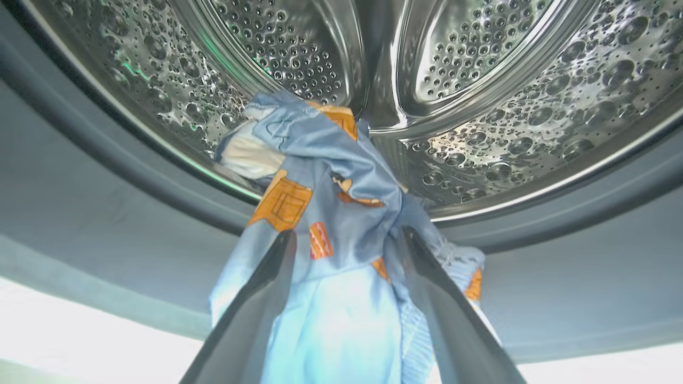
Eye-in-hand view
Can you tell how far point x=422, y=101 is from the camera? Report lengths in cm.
around 35.3 cm
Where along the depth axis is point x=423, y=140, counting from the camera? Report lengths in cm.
around 36.0 cm
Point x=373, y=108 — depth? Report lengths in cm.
around 37.9 cm
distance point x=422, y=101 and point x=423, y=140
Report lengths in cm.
around 5.2 cm
